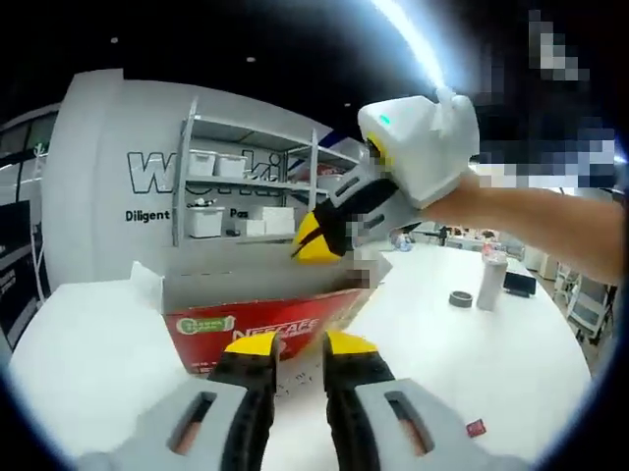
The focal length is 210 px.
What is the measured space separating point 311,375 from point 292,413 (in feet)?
0.257

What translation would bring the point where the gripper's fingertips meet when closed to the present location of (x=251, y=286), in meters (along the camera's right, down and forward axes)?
(-0.057, 0.000, 0.085)

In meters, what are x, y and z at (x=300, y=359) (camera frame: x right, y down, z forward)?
(-0.012, 0.194, 0.292)

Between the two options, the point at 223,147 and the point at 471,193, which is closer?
the point at 471,193

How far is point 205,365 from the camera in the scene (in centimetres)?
20.6

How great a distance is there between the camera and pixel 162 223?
1.876 meters

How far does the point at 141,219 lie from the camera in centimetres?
169.3

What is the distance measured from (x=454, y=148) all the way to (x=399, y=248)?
1.385 meters

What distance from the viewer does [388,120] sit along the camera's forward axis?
4.04 inches

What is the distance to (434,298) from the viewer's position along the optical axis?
0.525 meters

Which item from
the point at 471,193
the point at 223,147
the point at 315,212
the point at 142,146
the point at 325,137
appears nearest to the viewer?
the point at 471,193

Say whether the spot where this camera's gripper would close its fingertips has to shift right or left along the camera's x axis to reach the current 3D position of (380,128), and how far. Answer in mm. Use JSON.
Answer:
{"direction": "right", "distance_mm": 46}

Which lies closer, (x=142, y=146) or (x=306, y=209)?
(x=142, y=146)

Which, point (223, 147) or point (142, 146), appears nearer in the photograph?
point (142, 146)

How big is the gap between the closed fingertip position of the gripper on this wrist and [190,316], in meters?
0.111

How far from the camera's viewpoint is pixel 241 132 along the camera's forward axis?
1932 mm

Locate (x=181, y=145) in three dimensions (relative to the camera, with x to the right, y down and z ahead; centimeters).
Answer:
(-143.1, -104.7, 185.8)

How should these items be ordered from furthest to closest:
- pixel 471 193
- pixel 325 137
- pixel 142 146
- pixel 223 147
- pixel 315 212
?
pixel 325 137 → pixel 223 147 → pixel 142 146 → pixel 315 212 → pixel 471 193

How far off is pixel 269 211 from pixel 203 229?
75.9cm

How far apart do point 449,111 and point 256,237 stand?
6.691 feet

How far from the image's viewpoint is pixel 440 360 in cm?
25.9

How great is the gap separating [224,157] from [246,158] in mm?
224

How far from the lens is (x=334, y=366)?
0.242 ft

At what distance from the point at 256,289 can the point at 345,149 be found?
3763mm

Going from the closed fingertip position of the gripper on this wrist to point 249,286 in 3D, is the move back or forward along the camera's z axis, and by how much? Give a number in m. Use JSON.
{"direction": "forward", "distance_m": 0.084}

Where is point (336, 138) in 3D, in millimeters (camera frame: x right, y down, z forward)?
(545, -1892, 3606)

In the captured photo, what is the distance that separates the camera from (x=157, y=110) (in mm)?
1547
